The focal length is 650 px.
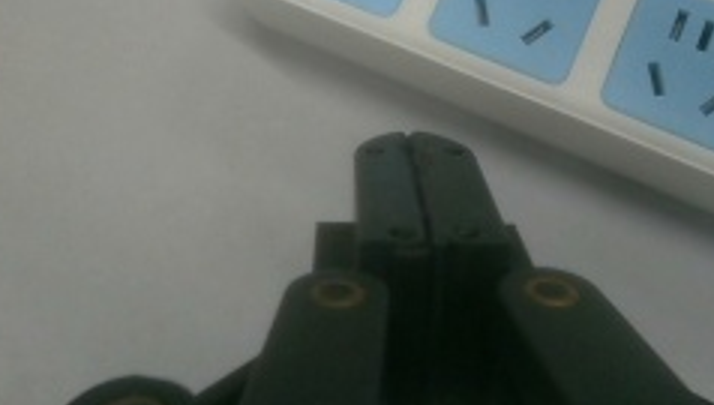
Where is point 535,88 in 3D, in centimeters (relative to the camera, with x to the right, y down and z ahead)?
(4.1, -2.6, 14.7)

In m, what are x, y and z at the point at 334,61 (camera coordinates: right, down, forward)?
(-0.006, -0.040, 0.182)

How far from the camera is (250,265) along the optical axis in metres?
0.176

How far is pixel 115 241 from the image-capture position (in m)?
0.179

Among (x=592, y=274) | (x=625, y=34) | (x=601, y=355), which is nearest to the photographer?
(x=601, y=355)

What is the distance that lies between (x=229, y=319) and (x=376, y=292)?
0.108 meters

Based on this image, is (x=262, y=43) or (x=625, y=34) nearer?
(x=625, y=34)

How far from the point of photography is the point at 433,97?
0.179m

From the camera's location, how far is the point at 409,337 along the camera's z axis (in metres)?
0.084

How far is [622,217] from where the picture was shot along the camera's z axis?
172mm

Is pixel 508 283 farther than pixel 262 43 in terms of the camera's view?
No

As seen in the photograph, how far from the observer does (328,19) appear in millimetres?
154

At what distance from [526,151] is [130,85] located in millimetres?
113

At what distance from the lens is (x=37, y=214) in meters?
0.181

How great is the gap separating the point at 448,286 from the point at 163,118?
0.408ft

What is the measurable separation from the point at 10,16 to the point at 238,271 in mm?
104

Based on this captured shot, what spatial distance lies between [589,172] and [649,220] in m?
0.019

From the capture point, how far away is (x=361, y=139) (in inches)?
7.04

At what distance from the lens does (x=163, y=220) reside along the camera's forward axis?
0.179 meters

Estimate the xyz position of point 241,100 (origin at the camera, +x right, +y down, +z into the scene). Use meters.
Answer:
(-0.033, -0.029, 0.182)

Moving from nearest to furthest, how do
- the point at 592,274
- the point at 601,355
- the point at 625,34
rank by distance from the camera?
the point at 601,355
the point at 625,34
the point at 592,274

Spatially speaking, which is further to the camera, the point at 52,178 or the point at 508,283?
the point at 52,178

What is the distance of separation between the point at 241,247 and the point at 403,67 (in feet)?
0.211
